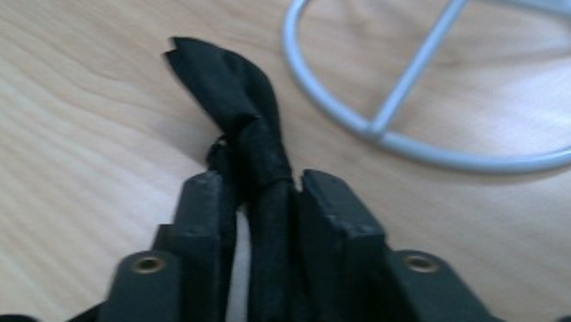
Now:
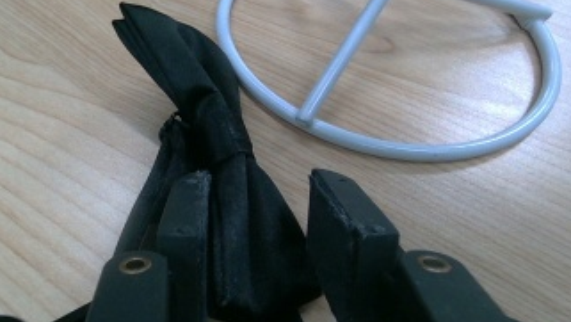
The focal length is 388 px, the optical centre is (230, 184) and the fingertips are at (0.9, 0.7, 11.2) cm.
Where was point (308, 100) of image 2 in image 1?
[379, 112]
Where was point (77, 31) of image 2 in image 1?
[152, 49]
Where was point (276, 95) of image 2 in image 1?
[346, 108]
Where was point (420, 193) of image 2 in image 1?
[492, 204]
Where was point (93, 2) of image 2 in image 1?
[165, 22]
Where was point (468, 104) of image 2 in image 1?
[539, 116]
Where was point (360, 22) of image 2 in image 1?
[432, 37]
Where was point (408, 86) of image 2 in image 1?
[477, 98]
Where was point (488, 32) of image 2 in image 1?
[557, 44]
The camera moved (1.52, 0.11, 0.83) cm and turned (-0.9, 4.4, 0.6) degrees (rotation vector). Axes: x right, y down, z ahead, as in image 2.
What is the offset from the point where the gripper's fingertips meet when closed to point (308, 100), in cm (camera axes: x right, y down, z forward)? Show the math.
Match in image 1: (379, 112)
Lens distortion: small
With the camera's turn undone = (379, 112) rotated by (0.9, -4.4, -0.6) degrees = (345, 106)
Disparity in x = 345 - 308 = 37 px
Pixels from centre = 345 - 230 = 115 px
Depth = (focal length × move right - pixels from centre × move ahead) / disparity = (388 × 1.52 - 115 × 0.83) / 37 = (589.76 - 95.45) / 37 = 494.31 / 37 = 13.4 cm
Right of the camera = (x - centre x) × depth / focal length = (308 - 230) × 13.4 / 388 = 2.7 cm
Down from the camera = (y - centre y) × depth / focal length = (100 - 184) × 13.4 / 388 = -2.9 cm
Offset = (right, down, depth) - fingertips = (2.7, -2.9, 13.4) - (0.9, 0.7, 11.2) = (1.8, -3.6, 2.2) cm
If I closed now, would that point be between the fingertips? no
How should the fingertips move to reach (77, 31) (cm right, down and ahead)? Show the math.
Match in image 1: (152, 49)
Lens distortion: small
With the camera's turn undone = (152, 49) rotated by (0.9, -4.4, -0.6) degrees = (118, 40)
Disparity in x = 118 - 77 = 41 px
Pixels from centre = 118 - 230 = -112 px
Depth = (focal length × move right - pixels from centre × move ahead) / disparity = (388 × 1.52 - (-112) × 0.83) / 41 = (589.76 - (-92.96)) / 41 = 682.72 / 41 = 16.7 cm
Right of the camera = (x - centre x) × depth / focal length = (77 - 230) × 16.7 / 388 = -6.6 cm
Down from the camera = (y - centre y) × depth / focal length = (31 - 184) × 16.7 / 388 = -6.6 cm
Offset = (right, down, depth) - fingertips = (-6.6, -6.6, 16.7) - (0.9, 0.7, 11.2) = (-7.5, -7.3, 5.5) cm
If I closed now, would that point be between the fingertips? no
